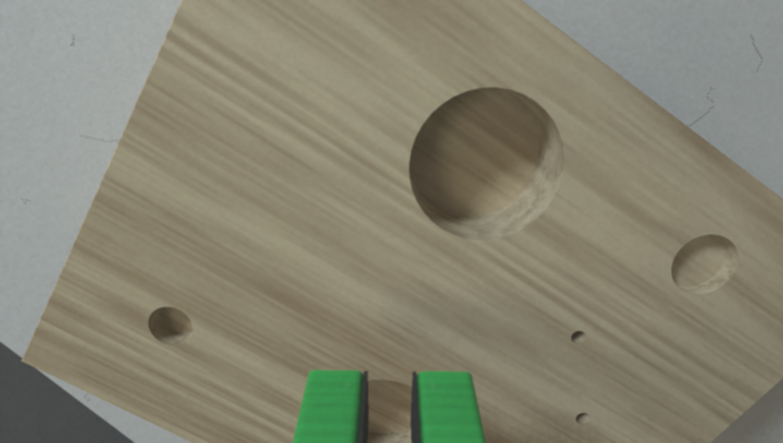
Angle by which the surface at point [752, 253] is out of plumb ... 90 degrees
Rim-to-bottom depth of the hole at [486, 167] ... 2 cm
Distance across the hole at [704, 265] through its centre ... 2 cm
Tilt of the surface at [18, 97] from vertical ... 90 degrees
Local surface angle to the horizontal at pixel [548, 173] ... 90 degrees
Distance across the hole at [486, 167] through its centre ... 4 cm
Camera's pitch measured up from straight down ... 18 degrees
